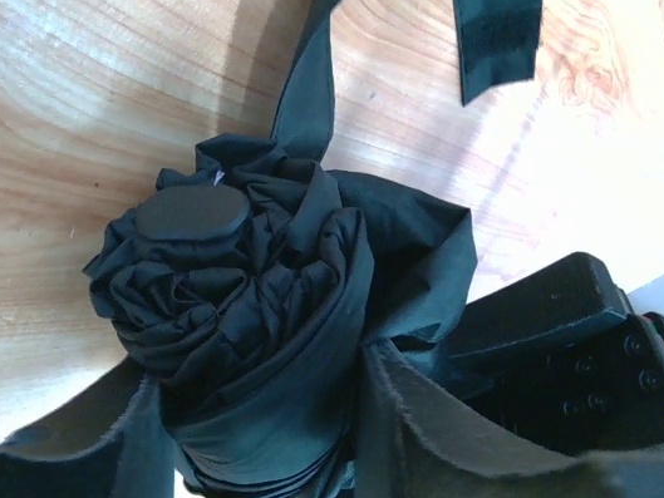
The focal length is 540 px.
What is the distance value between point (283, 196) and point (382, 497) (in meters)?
0.064

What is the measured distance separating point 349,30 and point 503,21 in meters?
0.086

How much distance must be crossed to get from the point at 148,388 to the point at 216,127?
0.069 m

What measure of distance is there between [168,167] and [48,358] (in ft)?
0.181

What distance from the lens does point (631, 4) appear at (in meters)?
0.304

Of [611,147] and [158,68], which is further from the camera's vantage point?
[611,147]

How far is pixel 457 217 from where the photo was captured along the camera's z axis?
0.483 ft

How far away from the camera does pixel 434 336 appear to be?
14.6cm

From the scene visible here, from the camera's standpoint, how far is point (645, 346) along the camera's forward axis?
0.155 meters

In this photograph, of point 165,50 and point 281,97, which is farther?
point 281,97

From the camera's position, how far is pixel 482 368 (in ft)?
0.570

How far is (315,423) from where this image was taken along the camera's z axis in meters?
0.119

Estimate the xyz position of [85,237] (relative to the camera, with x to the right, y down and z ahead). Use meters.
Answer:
(-0.056, -0.003, 0.119)

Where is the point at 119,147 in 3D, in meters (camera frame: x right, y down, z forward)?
(-0.047, -0.022, 0.116)

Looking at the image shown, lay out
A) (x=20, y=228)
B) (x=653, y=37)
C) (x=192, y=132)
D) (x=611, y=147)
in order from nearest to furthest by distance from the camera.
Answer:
(x=20, y=228) → (x=192, y=132) → (x=653, y=37) → (x=611, y=147)

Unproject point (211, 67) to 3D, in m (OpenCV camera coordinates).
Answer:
(-0.028, -0.042, 0.125)

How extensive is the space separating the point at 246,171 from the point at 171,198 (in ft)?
0.063

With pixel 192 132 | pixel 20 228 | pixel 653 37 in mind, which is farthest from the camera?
pixel 653 37

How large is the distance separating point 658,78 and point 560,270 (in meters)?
0.320

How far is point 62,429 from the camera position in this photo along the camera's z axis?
0.071 metres

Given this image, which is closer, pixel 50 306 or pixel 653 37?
pixel 50 306

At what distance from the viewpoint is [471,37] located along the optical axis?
0.200 meters

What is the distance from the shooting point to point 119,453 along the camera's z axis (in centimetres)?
7.0
